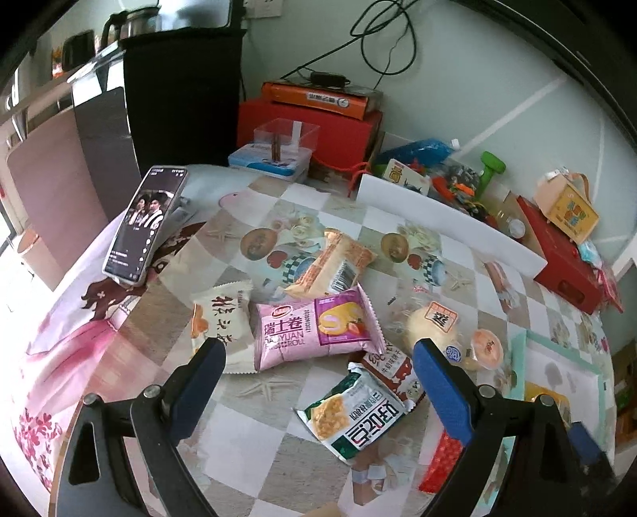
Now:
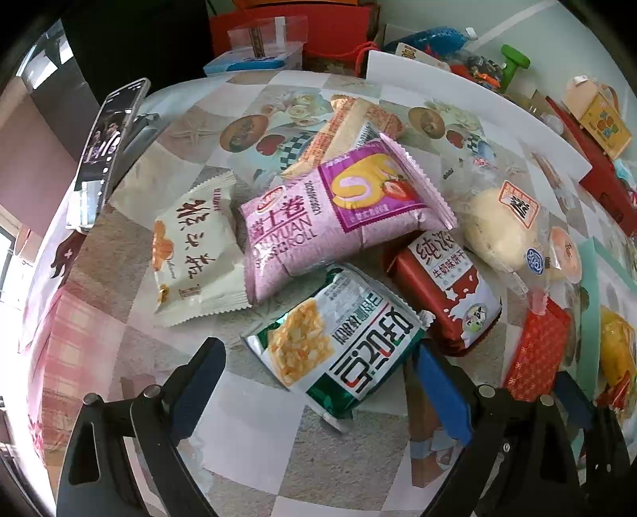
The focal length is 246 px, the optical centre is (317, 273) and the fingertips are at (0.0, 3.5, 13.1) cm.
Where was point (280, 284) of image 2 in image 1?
[276, 363]
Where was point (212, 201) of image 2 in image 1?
[236, 300]
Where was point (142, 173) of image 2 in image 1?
[183, 259]
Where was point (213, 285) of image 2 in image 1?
[233, 356]
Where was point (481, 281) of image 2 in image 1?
[413, 367]
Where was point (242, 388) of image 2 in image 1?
[242, 422]
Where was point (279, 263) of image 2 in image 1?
[279, 352]
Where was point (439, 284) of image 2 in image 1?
[386, 376]
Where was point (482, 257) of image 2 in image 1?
[412, 354]
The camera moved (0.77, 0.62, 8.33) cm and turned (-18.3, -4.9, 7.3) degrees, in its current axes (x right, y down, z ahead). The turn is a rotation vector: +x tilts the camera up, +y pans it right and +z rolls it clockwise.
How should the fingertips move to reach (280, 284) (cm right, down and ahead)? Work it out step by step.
Same point in image 1: (276, 363)
Lens distortion: too large to triangulate
Depth ~ 11.9 cm
Right of the camera = (x - centre x) * depth / focal length = (280 - 317) * 11.9 / 246 = -1.8 cm
Down from the camera = (y - centre y) * depth / focal length = (284 - 273) * 11.9 / 246 = 0.5 cm
From the fingertips = (right, down, depth) - fingertips = (-1.8, 0.5, 11.9) - (0.0, 3.5, 13.1) = (-1.8, -3.0, -1.2) cm
Between the fingers? no
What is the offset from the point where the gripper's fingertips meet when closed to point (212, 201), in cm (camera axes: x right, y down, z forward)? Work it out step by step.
Same point in image 1: (236, 300)
Lens distortion: too large to triangulate
Depth ~ 13.2 cm
Right of the camera ~ -6.3 cm
Down from the camera ~ -4.3 cm
From the fingertips = (right, down, depth) - fingertips = (-6.3, -4.3, 13.2) - (0.0, 3.5, 13.1) = (-6.3, -7.8, 0.1) cm
Between the fingers? no
